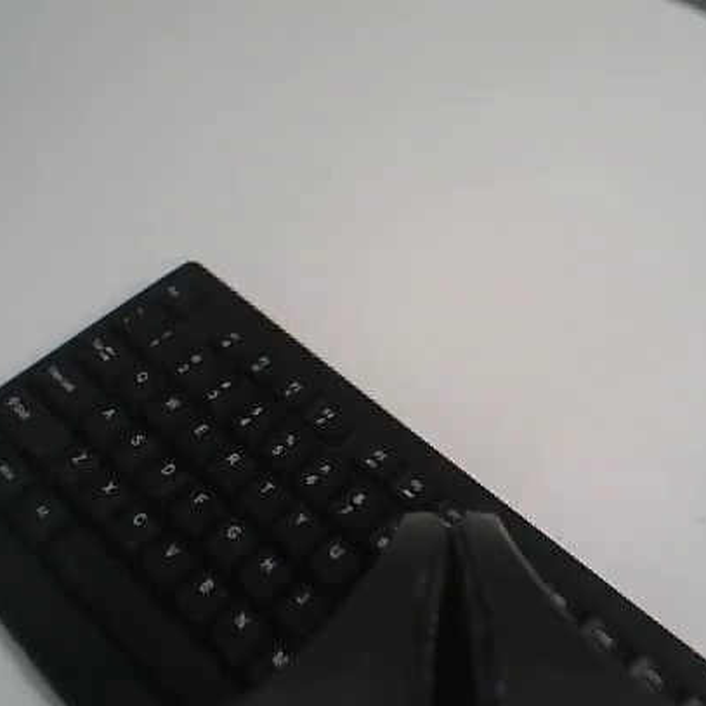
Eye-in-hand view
Do I correct left or right to get aligned with the keyboard near (146, 488)?
Answer:
It's left for the keyboard near (146, 488).
